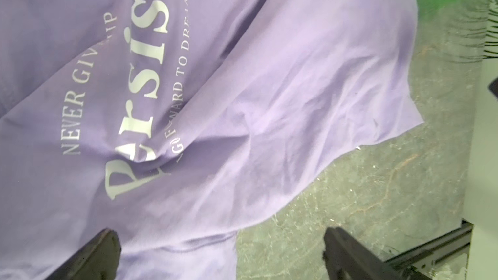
[INFO] the cloth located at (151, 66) left or right of hand: left
[INFO] gripper-frame up/down to the cloth (cm): 3.9 up
[INFO] remaining stroke from fingertips to the cloth (cm): 11.5
